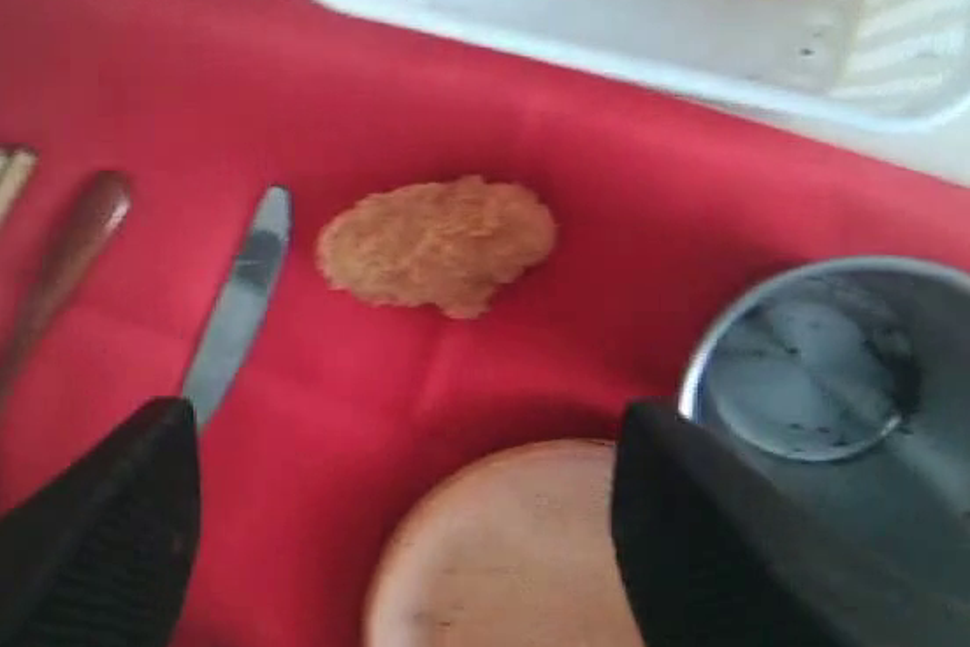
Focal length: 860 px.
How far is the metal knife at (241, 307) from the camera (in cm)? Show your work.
Actual size ≈ 1.7 cm
Edges: (219, 298), (262, 316)
Size in the image = √((262 - 219)² + (316 - 298)²) = 47 px
Distance = focal length × actual size / size in the image = 860 × 1.7 / 47 = 31.1 cm
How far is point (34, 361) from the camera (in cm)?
31.4
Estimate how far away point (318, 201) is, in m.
0.284
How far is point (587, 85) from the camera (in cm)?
25.1
